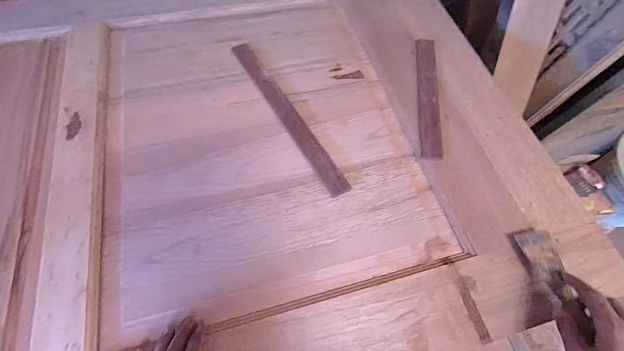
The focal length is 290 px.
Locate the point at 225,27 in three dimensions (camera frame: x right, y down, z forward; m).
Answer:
(-0.180, -0.309, 0.611)

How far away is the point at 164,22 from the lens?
1.994ft

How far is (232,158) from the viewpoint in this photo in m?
0.481

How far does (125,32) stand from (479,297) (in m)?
0.774

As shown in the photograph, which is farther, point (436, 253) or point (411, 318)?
point (436, 253)

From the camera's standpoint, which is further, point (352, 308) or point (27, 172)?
point (27, 172)

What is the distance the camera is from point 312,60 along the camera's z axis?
22.83 inches

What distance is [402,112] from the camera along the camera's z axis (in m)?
0.534

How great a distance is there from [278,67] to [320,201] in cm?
28.0

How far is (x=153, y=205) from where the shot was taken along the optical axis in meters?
0.440

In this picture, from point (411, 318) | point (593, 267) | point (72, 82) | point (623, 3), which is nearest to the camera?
point (411, 318)

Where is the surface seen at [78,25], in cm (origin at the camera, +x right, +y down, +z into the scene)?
(-47.9, -30.7, 60.2)

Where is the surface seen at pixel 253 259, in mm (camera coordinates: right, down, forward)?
(-83, 118, 414)

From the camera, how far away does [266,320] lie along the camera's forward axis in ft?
1.216

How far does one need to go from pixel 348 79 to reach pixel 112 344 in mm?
542

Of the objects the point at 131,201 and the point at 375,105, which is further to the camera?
the point at 375,105

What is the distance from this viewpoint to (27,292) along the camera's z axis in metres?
0.377

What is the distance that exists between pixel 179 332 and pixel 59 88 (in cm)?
48.5

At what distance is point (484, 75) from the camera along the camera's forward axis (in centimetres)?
58.4

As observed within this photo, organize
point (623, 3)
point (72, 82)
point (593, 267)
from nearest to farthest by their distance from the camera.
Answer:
point (593, 267) → point (72, 82) → point (623, 3)

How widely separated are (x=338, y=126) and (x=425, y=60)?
0.238 meters

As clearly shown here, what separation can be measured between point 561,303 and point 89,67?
2.721ft

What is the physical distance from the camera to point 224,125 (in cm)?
51.1
